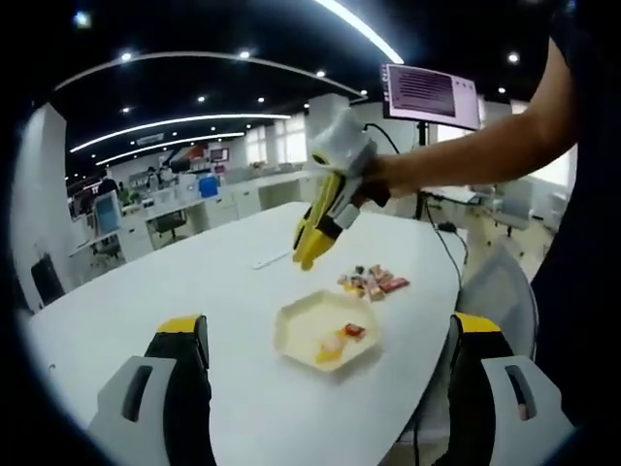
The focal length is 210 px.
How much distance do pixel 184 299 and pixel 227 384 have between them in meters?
0.340

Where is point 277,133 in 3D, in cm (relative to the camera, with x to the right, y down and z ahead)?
(-147.6, -296.9, 569.0)

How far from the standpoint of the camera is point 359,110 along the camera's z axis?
15.375ft

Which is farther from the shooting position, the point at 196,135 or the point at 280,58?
the point at 196,135

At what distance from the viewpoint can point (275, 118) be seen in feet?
18.138

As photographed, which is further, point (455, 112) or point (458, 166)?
point (455, 112)

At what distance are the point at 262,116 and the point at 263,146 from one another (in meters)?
0.968

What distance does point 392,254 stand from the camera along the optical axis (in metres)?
0.690

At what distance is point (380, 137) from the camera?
15.011 ft

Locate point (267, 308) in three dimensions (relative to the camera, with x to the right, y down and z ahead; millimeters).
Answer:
(-146, 194, 470)

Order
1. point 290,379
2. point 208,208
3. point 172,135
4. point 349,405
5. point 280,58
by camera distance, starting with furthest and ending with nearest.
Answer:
point 172,135, point 280,58, point 208,208, point 290,379, point 349,405

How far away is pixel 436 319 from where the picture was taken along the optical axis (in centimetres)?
38.4

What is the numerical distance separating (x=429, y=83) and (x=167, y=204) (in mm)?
2641

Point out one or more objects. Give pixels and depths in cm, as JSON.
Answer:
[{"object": "round white table", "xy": [194, 291], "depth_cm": 52.0}, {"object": "pale yellow hexagonal shallow container", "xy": [325, 330], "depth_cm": 39.3}]

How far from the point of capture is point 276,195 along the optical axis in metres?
3.769

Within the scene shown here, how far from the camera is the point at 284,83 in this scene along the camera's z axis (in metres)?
3.619

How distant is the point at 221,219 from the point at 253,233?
1.689m

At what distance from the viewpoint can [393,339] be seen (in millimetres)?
356
